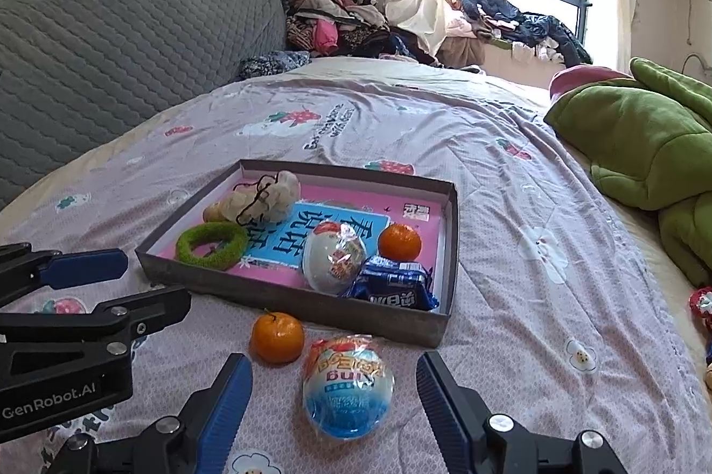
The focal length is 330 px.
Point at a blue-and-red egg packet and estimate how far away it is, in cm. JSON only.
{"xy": [348, 387], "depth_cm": 16.9}
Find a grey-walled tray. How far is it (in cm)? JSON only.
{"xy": [286, 298], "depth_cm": 25.8}
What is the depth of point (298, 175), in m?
0.439
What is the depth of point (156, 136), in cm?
62.1
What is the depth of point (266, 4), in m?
1.253
